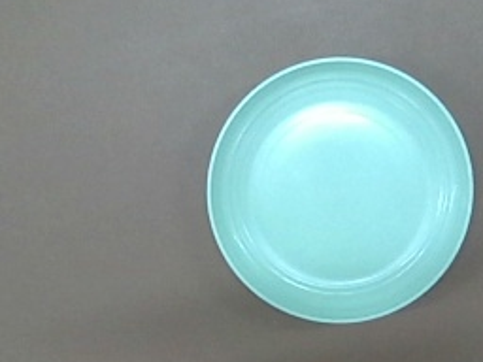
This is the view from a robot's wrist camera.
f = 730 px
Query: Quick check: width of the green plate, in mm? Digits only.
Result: 196
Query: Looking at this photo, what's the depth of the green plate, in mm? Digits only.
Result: 557
